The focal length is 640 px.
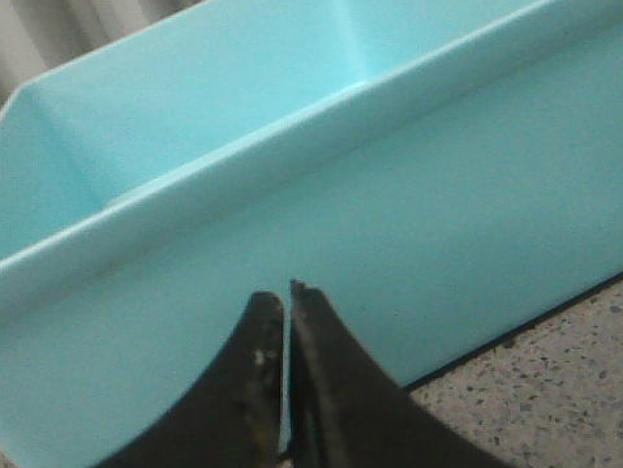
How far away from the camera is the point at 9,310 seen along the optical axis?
158mm

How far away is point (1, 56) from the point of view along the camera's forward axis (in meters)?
0.578

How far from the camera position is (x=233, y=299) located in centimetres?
17.7

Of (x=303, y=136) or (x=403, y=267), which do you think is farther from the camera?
(x=403, y=267)

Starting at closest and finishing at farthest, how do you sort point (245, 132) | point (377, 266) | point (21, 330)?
1. point (21, 330)
2. point (377, 266)
3. point (245, 132)

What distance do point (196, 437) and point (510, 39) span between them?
0.462ft

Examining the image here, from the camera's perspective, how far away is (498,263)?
0.663ft

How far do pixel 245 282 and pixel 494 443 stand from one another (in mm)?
86

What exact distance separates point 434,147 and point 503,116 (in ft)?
0.071

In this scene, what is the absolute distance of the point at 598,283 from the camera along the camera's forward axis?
0.735ft

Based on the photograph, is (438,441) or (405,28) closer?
(438,441)

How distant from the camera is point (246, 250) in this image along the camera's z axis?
171 millimetres

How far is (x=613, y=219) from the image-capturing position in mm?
210

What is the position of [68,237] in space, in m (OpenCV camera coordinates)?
(-0.059, 0.001, 0.154)

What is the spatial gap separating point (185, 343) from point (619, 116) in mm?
141

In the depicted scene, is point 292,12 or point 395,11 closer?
point 395,11

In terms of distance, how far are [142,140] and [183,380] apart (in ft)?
0.961

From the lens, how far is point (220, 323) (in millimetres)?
179

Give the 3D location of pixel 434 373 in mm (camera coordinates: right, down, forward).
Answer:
(41, 46, 221)

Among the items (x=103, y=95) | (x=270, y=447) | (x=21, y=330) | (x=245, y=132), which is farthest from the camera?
(x=245, y=132)

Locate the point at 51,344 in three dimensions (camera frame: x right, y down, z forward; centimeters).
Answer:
(-6.7, 2.8, 16.5)

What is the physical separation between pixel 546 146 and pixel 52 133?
335mm

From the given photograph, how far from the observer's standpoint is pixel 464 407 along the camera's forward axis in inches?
8.13
